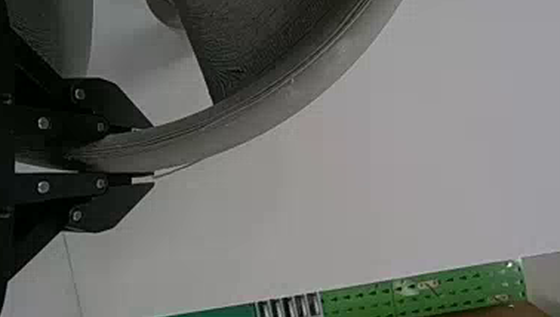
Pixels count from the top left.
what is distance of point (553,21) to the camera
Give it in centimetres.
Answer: 30.4 centimetres
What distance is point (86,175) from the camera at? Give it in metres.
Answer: 0.108 metres
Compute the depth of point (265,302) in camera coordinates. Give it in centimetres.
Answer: 107.6 centimetres
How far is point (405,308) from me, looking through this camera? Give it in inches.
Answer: 48.1 inches
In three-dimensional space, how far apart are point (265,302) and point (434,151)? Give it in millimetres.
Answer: 925 millimetres
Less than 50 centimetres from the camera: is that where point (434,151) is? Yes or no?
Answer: yes
